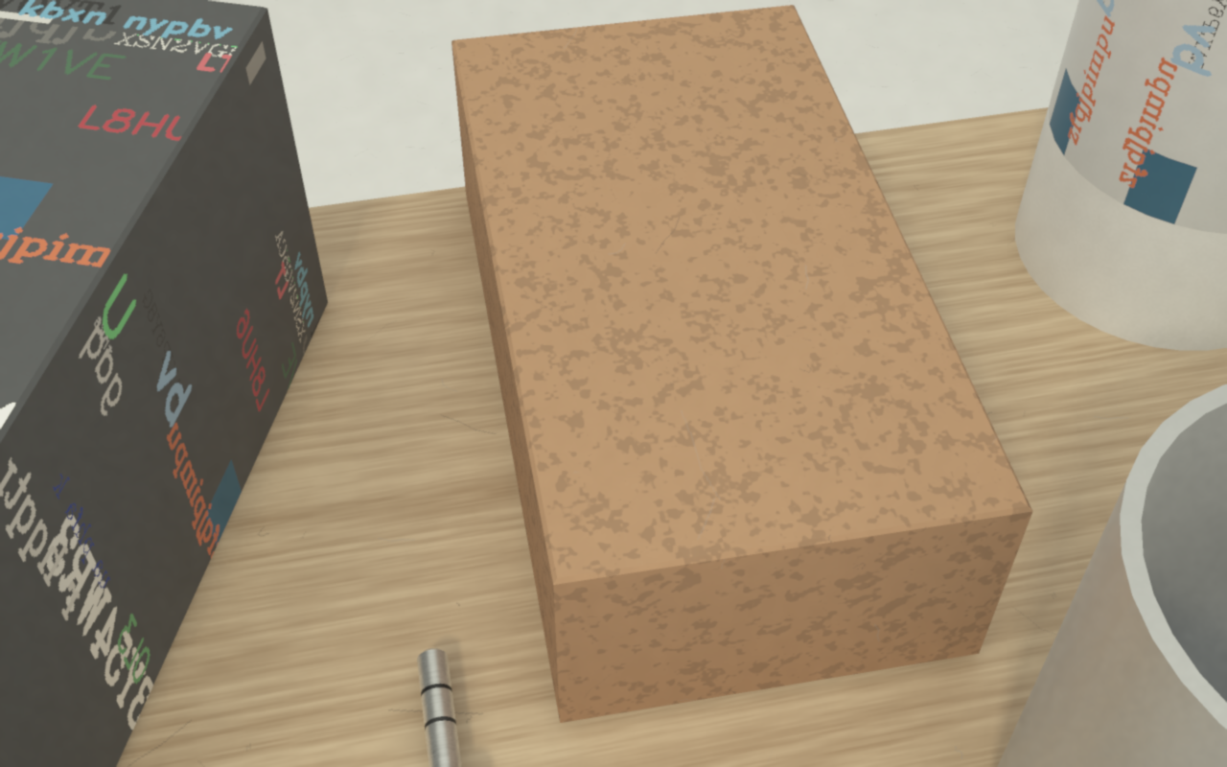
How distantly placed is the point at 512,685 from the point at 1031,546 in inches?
4.79

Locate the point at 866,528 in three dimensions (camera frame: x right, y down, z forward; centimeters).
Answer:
(4.6, 2.7, 26.1)

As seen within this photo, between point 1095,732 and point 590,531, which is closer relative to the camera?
point 1095,732

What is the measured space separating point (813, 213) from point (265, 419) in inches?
5.42

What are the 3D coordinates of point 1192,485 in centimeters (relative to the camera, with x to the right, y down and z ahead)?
(9.6, 1.7, 23.7)

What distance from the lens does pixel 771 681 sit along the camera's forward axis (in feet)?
0.969

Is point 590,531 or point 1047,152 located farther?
point 1047,152

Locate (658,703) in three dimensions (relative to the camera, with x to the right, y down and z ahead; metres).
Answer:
(0.009, 0.066, 0.293)

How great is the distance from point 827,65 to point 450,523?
4.654 ft

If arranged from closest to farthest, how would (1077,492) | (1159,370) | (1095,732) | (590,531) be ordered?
1. (1095,732)
2. (590,531)
3. (1077,492)
4. (1159,370)

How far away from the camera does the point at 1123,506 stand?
20.6cm

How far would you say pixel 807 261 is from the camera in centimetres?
30.8

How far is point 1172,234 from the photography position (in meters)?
0.338

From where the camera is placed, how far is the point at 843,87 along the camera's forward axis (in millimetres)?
1628

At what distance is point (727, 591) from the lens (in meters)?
0.266

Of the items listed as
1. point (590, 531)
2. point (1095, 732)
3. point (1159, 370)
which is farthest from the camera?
point (1159, 370)

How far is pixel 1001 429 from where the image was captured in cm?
34.6

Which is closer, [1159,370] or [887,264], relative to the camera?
[887,264]

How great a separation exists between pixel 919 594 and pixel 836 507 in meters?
0.031

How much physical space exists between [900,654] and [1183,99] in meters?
0.137

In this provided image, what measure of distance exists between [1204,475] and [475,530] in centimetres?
15.8

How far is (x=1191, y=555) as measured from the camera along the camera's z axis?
25.6 cm

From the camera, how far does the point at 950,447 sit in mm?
274
